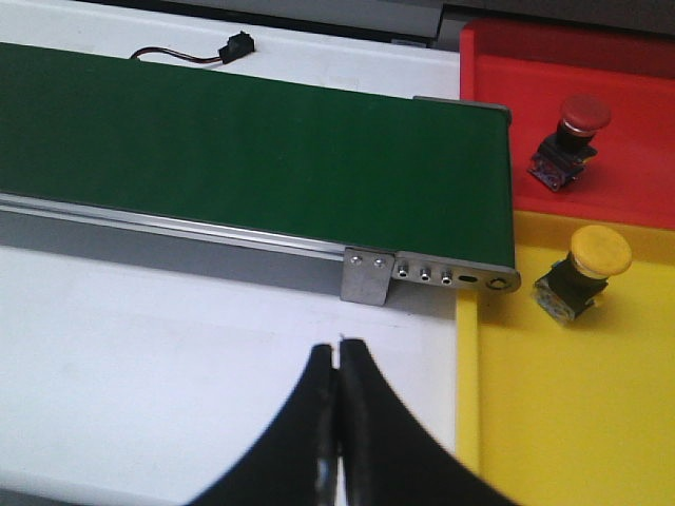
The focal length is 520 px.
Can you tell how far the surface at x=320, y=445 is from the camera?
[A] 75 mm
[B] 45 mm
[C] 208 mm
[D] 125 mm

A

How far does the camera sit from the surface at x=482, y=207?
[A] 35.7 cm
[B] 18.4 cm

A

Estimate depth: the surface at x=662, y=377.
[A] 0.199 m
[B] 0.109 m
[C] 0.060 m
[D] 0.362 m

D

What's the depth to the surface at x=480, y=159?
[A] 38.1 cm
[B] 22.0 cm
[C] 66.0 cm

A

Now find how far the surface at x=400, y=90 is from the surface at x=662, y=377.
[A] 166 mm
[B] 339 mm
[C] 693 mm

B

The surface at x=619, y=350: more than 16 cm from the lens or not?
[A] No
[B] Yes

B

